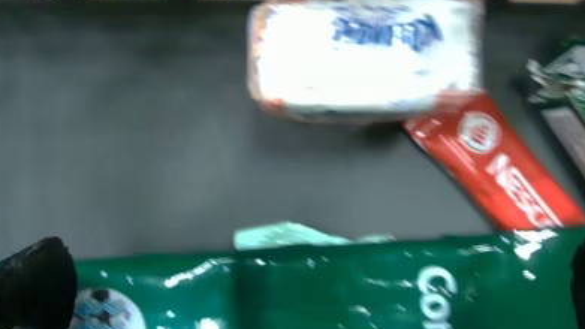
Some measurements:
Q1. Estimate the distance between the camera and the red pack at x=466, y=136.
A: 8.5 cm
B: 18.1 cm
A1. B

Q2. Left or right of the claw is the red pack?
A: left
B: right
A2. B

